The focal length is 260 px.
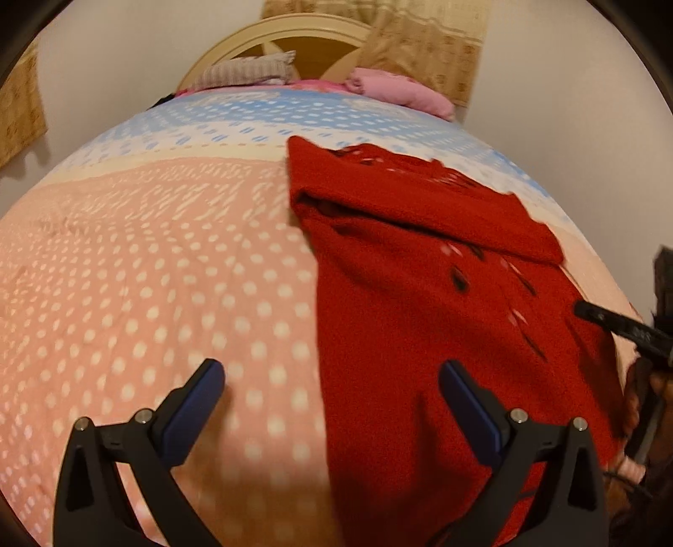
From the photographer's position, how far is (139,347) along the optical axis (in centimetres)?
12.5

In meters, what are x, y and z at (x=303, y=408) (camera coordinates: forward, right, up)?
(0.121, -0.013, -0.063)

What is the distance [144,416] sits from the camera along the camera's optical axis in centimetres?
6.1

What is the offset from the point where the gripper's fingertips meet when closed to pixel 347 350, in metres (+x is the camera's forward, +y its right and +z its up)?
(0.008, 0.011, 0.000)

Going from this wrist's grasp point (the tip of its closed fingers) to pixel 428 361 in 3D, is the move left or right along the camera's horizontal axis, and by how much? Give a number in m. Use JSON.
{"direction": "right", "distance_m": 0.058}

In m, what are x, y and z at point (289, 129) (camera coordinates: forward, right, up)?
(0.417, -0.075, 0.297)

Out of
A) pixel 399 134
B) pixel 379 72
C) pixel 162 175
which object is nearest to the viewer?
pixel 162 175

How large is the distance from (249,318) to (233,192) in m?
0.17

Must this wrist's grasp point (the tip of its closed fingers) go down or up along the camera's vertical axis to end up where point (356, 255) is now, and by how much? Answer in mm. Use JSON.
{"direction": "up", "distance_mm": 57}

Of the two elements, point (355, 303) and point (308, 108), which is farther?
point (308, 108)

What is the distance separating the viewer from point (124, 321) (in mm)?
132

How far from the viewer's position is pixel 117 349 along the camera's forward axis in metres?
0.12

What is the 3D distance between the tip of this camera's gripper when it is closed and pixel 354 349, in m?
0.02

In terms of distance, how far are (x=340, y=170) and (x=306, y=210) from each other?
8.0 cm

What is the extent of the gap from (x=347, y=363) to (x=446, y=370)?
0.06 m

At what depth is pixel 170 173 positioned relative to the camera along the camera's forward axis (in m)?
0.27

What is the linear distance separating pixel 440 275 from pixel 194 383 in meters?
0.17

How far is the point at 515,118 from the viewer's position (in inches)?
50.55

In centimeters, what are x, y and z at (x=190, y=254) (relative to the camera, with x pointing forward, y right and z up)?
(18.1, -10.9, 2.5)

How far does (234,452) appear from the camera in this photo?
3.93 inches

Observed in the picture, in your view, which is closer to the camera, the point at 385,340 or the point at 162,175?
the point at 385,340

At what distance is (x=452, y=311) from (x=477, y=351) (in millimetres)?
33

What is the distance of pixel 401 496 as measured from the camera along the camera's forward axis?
8.9 cm

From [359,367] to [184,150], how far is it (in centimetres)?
40.9

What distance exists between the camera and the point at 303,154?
0.850ft

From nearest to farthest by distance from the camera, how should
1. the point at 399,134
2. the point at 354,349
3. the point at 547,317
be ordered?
the point at 354,349 < the point at 547,317 < the point at 399,134

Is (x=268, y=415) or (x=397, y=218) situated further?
(x=397, y=218)
